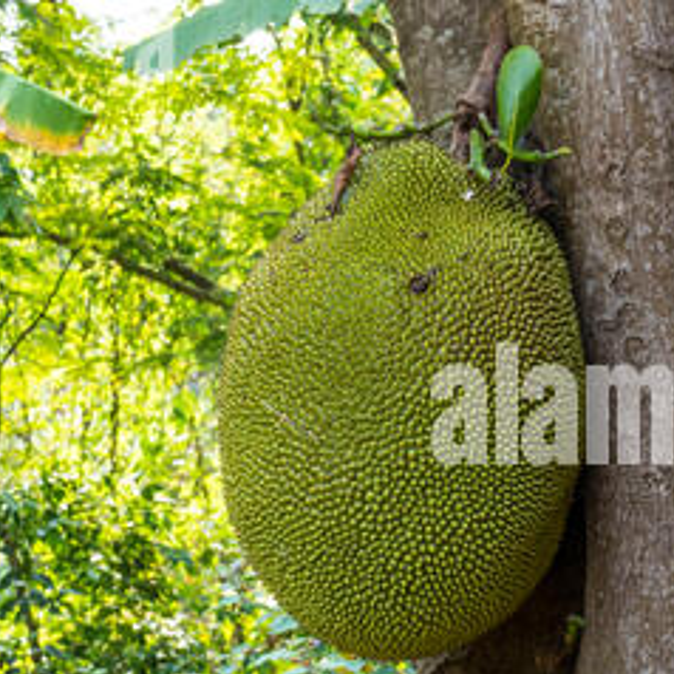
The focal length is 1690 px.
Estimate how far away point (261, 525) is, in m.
1.280
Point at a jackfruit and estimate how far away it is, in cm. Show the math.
Location: (378, 409)
Opposite edges: (378, 658), (412, 143)
Span in the image = √((412 − 378)² + (658 − 143)²) = 516 px
Actual span ≈ 38.8 cm
Depth = focal length × actual span ÷ span in the image = 1690 × 38.8 ÷ 516 = 127.1 cm
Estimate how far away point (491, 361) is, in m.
1.268
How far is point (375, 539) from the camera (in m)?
1.241
